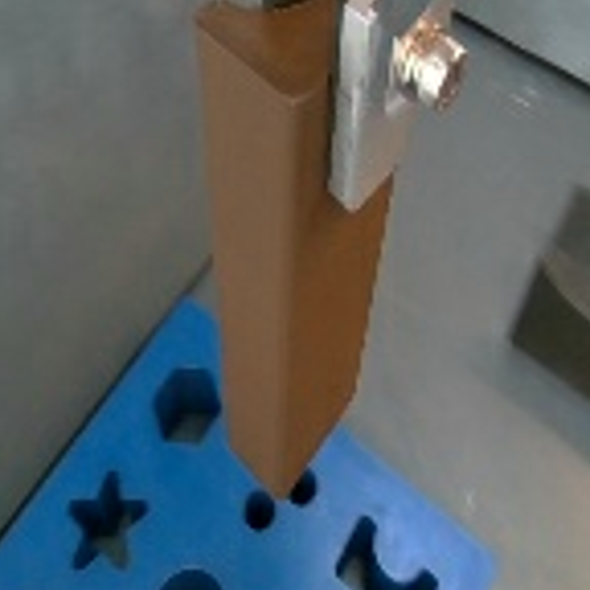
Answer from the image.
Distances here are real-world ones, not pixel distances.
The spot at pixel (x=497, y=440) lies at a distance from the spot at pixel (x=288, y=145) of about 0.355m.
The spot at pixel (x=292, y=534) lies at a distance from the spot at pixel (x=38, y=440) of about 0.181m.
The spot at pixel (x=276, y=108) lies at a distance from the spot at pixel (x=493, y=419) of about 0.364m.
